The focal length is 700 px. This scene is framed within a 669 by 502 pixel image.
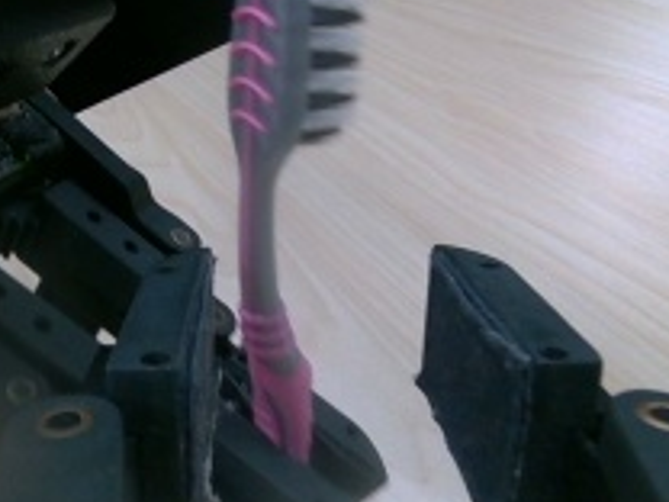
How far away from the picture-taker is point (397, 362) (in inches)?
11.87

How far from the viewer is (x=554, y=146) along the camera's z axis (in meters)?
0.40

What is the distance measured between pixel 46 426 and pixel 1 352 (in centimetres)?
5.8

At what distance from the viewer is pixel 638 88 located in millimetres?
425

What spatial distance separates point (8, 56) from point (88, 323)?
67 millimetres

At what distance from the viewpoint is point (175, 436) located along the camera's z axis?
0.07 metres

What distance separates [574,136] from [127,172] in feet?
0.98

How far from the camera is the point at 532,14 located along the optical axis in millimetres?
506

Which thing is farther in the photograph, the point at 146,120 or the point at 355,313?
the point at 146,120

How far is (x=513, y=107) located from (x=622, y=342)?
0.590ft

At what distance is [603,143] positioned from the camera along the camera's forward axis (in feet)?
1.29

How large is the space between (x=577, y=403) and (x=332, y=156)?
34.9 cm

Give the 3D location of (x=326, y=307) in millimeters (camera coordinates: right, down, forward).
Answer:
(-5, 26, 329)

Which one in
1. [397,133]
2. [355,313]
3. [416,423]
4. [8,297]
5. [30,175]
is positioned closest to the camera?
[8,297]

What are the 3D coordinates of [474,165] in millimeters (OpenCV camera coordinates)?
(75, -46, 392)

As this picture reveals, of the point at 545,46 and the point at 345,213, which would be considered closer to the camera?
the point at 345,213

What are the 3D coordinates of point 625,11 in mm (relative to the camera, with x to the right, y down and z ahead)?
(193, -160, 492)

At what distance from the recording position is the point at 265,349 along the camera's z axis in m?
0.12

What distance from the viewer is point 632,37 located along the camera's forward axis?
1.530ft

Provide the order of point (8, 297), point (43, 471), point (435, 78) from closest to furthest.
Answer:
point (43, 471) < point (8, 297) < point (435, 78)

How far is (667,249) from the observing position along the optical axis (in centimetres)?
33.1

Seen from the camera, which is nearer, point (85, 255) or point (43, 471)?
point (43, 471)

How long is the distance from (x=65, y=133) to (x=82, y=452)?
114mm
